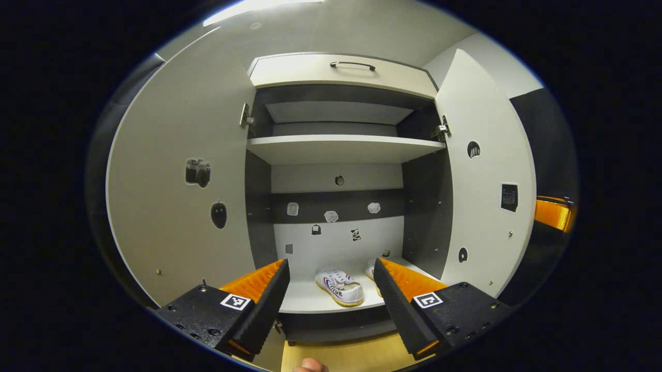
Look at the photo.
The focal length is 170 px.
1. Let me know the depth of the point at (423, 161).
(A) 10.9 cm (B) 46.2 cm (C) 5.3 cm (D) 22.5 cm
B
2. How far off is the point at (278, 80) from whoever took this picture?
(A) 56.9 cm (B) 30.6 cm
B
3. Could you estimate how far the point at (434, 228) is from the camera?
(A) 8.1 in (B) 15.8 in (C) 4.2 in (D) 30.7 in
B
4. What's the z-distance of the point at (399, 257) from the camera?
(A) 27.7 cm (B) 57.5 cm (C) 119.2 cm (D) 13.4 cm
B
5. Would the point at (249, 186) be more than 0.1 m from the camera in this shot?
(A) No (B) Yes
B
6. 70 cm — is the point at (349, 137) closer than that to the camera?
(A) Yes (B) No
A
